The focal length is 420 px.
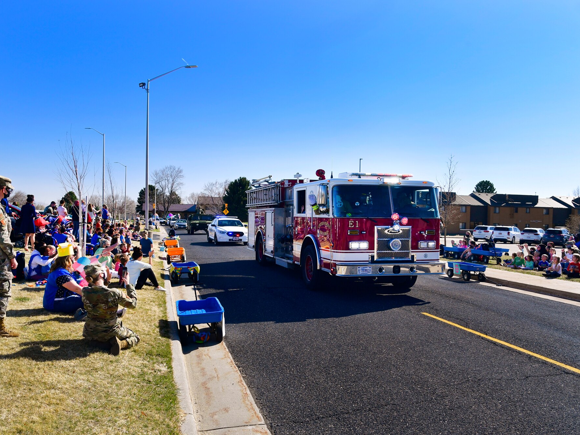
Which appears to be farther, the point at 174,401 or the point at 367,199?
the point at 367,199

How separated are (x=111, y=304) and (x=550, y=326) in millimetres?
7548

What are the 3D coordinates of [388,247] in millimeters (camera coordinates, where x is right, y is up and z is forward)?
(2336, -714, 10090)

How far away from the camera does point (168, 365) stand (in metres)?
5.39

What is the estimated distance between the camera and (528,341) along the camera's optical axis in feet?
22.6

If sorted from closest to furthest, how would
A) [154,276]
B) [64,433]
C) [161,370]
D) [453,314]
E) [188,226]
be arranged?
[64,433] < [161,370] < [453,314] < [154,276] < [188,226]

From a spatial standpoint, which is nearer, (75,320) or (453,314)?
(75,320)

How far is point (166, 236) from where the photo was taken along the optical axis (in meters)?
30.7

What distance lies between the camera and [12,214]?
49.5ft

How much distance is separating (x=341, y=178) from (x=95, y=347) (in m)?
6.71

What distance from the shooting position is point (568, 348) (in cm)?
655

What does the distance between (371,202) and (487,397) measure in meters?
6.04

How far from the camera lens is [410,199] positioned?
10.6 meters

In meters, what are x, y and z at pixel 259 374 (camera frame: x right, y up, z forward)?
(-0.39, -2.03, 5.48)

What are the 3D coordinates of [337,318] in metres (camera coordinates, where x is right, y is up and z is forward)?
(0.92, -1.95, 8.18)

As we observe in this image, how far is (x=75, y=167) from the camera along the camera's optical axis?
1156 cm

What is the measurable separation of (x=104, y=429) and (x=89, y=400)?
0.61 m

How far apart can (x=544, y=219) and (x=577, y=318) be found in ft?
224

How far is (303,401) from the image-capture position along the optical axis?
185 inches

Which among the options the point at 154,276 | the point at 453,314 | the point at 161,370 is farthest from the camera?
the point at 154,276

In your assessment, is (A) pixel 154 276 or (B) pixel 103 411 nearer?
(B) pixel 103 411

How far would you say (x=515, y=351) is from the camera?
6.35 meters

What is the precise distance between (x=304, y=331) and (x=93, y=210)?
10.5 metres
